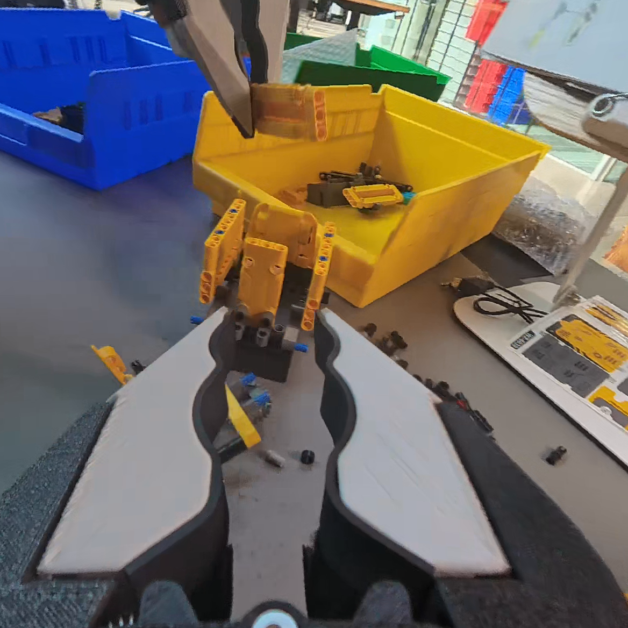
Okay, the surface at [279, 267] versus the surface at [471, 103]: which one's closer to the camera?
surface at [279, 267]
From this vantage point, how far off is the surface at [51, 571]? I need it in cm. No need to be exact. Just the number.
6
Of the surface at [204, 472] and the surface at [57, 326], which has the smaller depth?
surface at [204, 472]
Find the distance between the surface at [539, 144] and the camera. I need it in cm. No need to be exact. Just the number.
48
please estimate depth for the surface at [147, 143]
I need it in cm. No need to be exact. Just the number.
45
